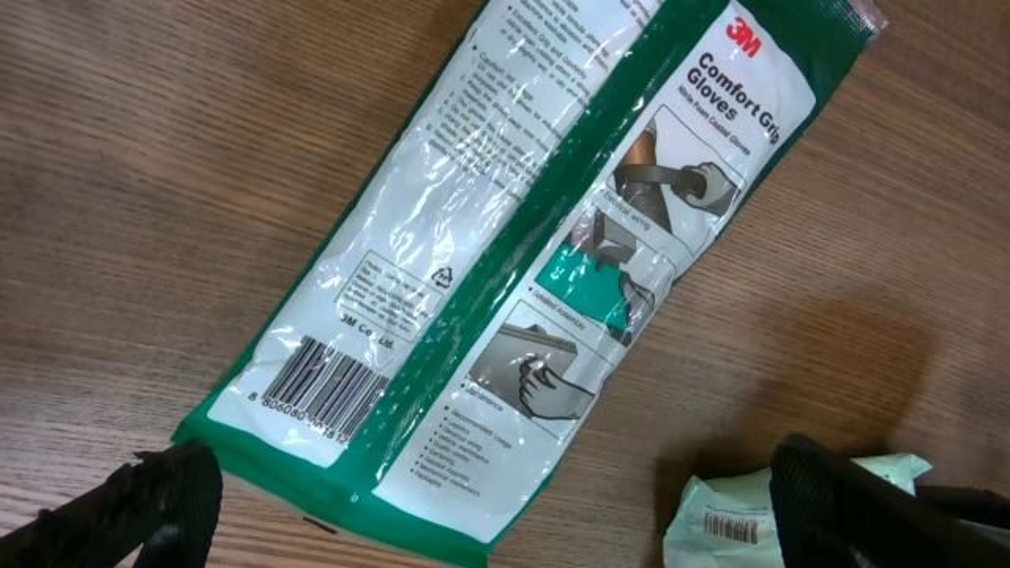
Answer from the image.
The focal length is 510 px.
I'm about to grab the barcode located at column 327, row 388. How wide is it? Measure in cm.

It's about 3.5 cm across.

